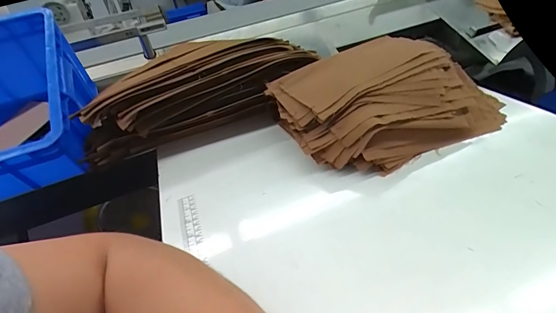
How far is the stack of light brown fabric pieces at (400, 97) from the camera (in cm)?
47.1
